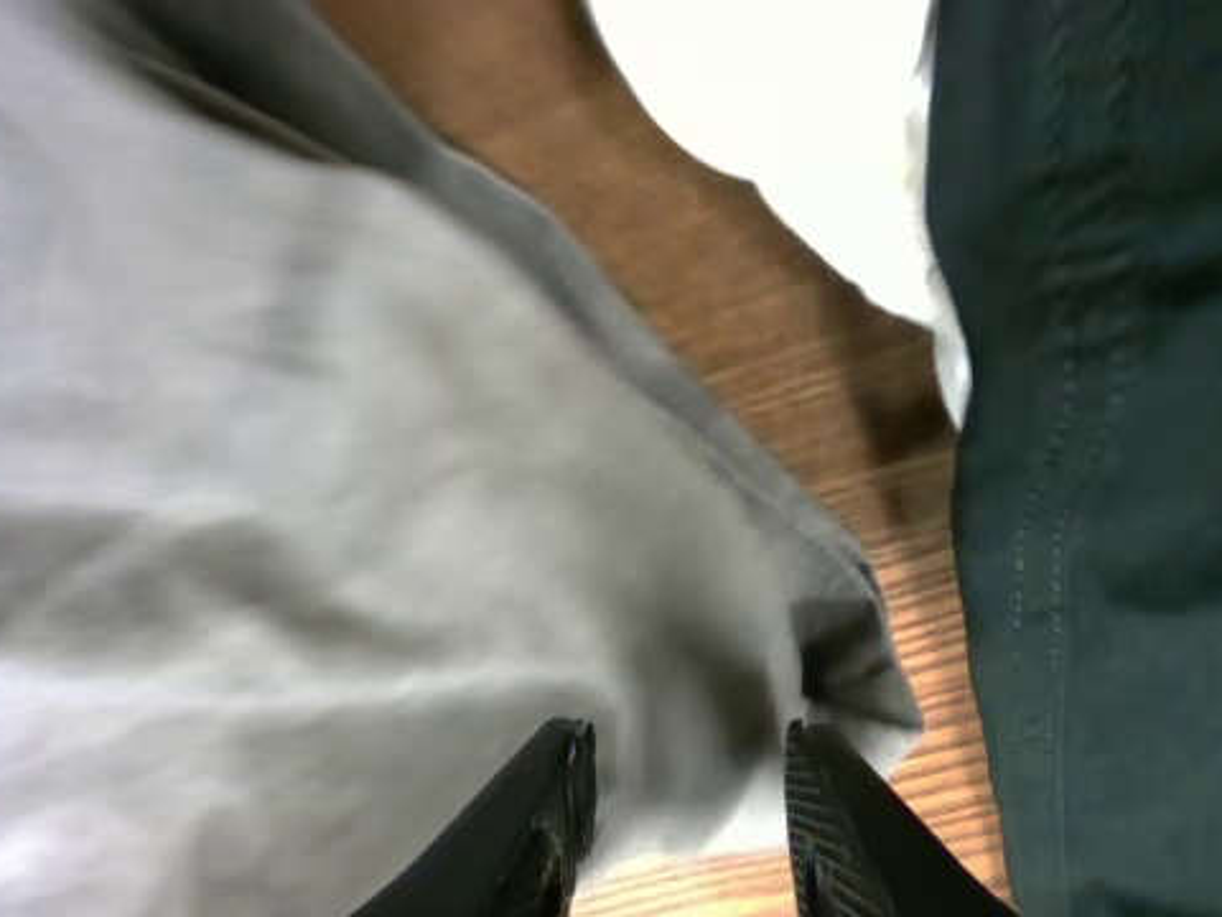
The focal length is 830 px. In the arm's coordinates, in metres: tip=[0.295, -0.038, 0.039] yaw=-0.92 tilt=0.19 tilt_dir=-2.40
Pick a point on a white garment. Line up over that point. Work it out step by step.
White garment: pixel (780, 85)
Going straight down, the gripper lands at: (685, 491)
Offset right in the image ~ 0.010 m
Offset up in the image ~ 0.066 m
Image right, in the arm's axes = (cos(yaw), sin(yaw)) = (cos(-0.92), sin(-0.92)) = (0.606, -0.796)
Image up, in the arm's axes = (-sin(yaw), cos(yaw)) = (0.796, 0.606)
Move = offset right * image right + offset up * image up = 0.010 * (0.606, -0.796) + 0.066 * (0.796, 0.606) = (0.059, 0.032) m
New position = tip + move = (0.295, -0.038) + (0.059, 0.032) = (0.354, -0.006) m
Distance to move = sqrt(0.059**2 + 0.032**2) = 0.067 m
Lined up before moving (within 0.02 m)? 0.067 >= 0.02, so no
